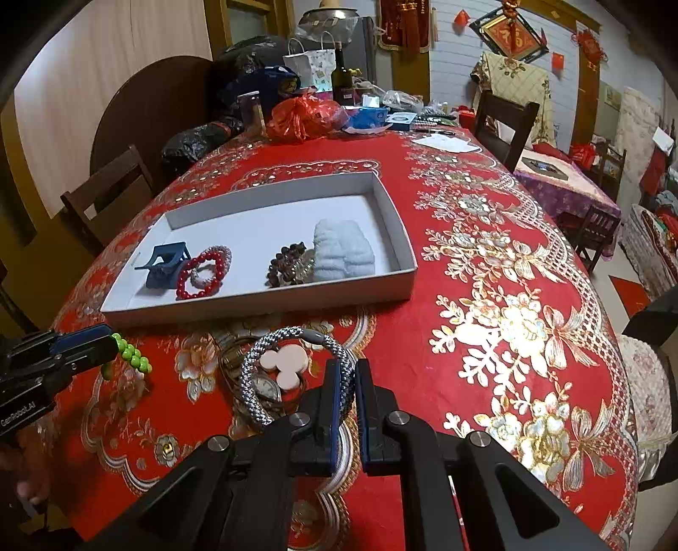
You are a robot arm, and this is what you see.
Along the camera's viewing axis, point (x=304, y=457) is 65 millimeters out.
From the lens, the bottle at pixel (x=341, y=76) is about 674 millimeters away.
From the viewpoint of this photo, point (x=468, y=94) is 1774 millimeters away.
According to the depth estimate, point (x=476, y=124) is 701 millimeters from the camera.
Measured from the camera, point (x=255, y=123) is 688 millimeters away.
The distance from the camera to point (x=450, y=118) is 763 millimeters.
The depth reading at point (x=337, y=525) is 111 millimeters.
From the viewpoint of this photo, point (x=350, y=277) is 192 millimeters away.
